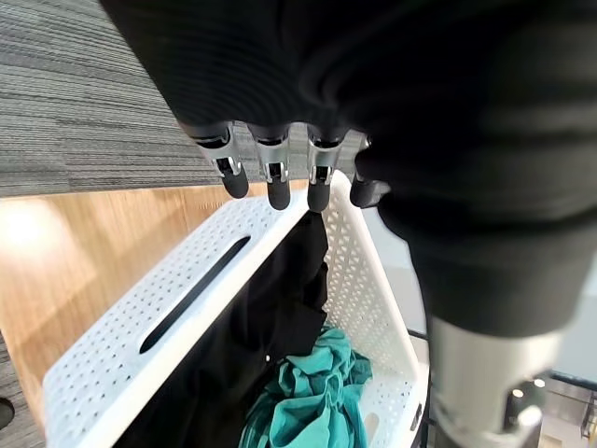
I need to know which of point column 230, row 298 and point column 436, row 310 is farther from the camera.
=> point column 230, row 298
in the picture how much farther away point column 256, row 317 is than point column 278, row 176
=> about 11.4cm
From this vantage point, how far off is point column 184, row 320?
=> about 16.9cm
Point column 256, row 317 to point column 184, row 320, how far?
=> about 11.9cm
